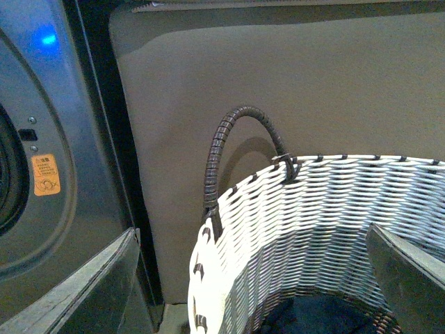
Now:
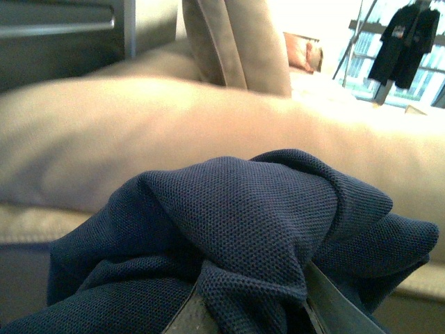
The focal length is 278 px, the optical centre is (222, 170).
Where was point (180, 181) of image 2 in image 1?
moved
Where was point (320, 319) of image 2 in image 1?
on the gripper
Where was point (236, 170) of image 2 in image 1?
moved
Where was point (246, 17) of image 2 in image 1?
out of view
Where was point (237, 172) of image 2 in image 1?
moved
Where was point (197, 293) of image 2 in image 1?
on the gripper
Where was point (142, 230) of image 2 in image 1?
moved
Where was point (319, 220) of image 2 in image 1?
on the gripper
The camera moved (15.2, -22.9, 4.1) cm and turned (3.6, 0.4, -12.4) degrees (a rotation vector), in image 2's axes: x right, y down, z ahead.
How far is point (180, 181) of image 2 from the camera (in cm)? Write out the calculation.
In image 1: it moved, so can't triangulate
Estimated depth ≈ 7.6 cm
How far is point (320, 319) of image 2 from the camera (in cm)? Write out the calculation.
In image 1: it moves with the camera, so can't triangulate
Estimated depth ≈ 5.9 cm
